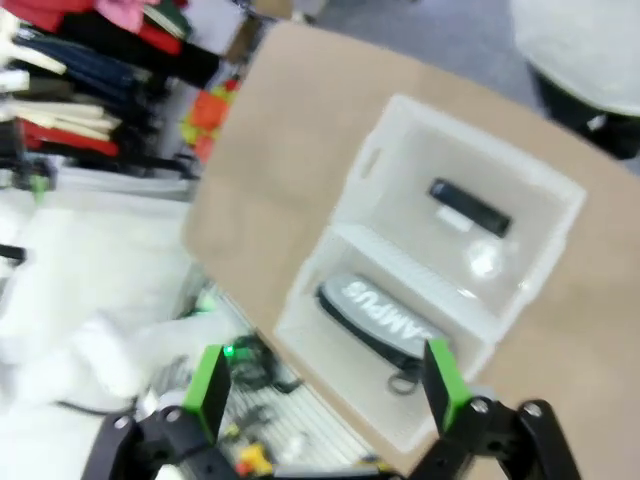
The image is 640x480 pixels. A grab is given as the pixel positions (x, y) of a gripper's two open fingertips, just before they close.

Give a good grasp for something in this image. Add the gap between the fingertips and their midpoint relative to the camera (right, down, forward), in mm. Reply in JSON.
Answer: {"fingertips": [[462, 224], [480, 192]], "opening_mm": 50, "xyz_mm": [203, -51, 464]}

